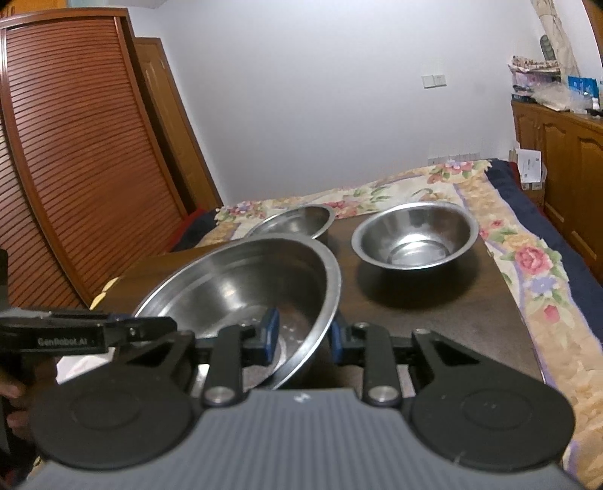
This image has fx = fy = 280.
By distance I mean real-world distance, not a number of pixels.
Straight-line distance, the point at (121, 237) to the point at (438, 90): 2.07 m.
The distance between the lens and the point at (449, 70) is 1.43 m.
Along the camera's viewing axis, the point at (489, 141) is 1.60 m out.
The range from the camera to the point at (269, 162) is 2.19 m.
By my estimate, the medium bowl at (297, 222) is 0.39 m from the camera.
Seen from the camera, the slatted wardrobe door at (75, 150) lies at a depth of 0.77 m.
